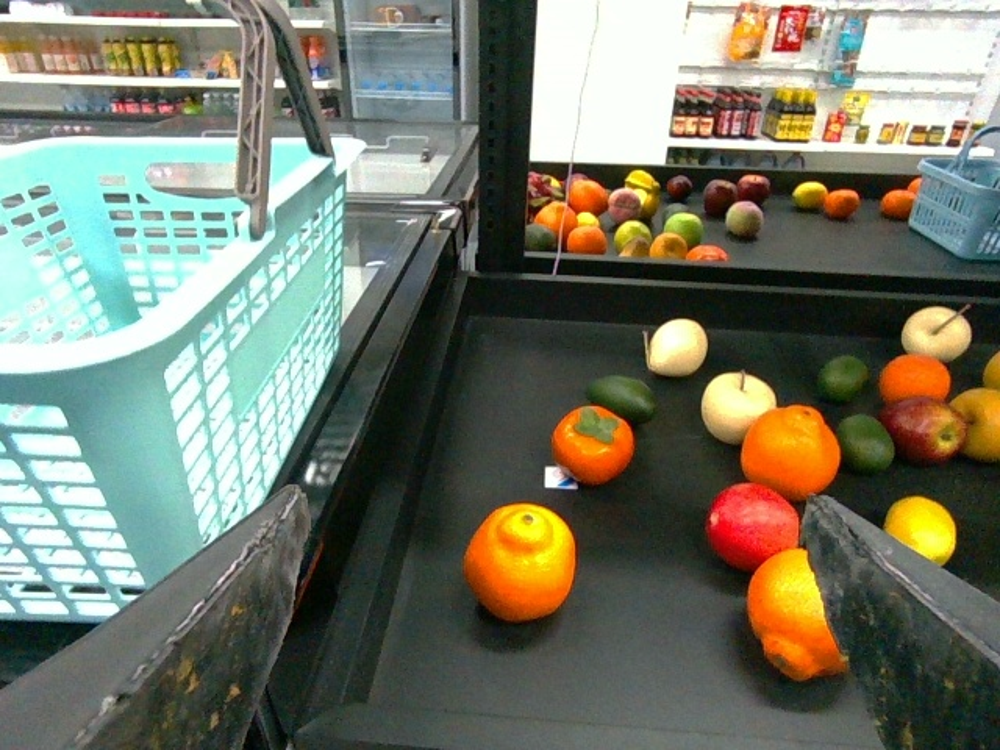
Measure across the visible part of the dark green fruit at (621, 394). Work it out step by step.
Physical size ≈ 8.1 cm
Edges: (595, 380), (654, 412)
Apparent size = √((654 - 595)² + (412 - 380)²) = 67 px
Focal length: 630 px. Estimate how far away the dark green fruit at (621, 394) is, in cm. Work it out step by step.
Distance from the camera = focal length · physical size / apparent size = 630 · 8.1 / 67 = 76.2 cm
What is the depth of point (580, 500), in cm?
64.9
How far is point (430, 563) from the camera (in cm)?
56.9
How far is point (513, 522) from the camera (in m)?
0.489
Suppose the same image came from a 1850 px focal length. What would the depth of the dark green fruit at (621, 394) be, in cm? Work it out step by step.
Distance from the camera = focal length · physical size / apparent size = 1850 · 8.1 / 67 = 223.7 cm
